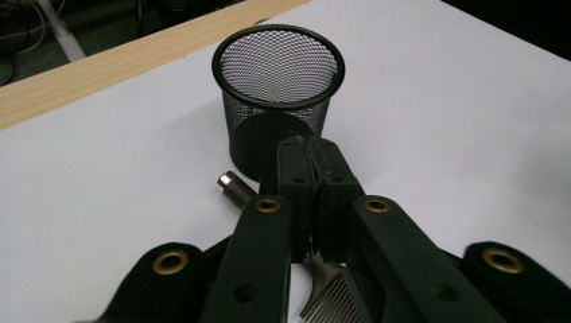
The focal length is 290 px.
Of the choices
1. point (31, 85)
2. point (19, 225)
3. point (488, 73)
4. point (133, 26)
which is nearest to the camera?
point (19, 225)

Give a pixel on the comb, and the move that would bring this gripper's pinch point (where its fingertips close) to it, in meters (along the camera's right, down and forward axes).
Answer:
[330,296], offset (0.021, 0.085, 0.084)

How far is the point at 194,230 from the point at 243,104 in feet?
0.360

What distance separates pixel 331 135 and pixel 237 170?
3.93 inches

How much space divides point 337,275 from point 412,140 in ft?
0.534

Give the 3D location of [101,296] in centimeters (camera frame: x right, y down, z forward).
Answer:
(-12.4, 9.2, 19.6)

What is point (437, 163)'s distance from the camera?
27.8cm

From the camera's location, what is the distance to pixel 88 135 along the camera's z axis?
0.900ft

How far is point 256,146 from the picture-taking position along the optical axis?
8.49 inches

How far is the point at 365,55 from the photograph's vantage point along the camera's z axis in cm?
36.6

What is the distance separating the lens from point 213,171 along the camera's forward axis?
259mm

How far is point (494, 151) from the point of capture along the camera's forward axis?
0.291 meters

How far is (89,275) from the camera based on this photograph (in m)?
0.203

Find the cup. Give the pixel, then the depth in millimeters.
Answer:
(279, 94), 241 millimeters

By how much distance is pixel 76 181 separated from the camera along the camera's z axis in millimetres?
245

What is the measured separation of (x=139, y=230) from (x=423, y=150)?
0.265 meters

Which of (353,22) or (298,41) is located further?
(353,22)

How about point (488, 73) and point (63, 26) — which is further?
point (63, 26)

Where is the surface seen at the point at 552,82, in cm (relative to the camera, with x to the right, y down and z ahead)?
(33.3, -9.7, 35.9)
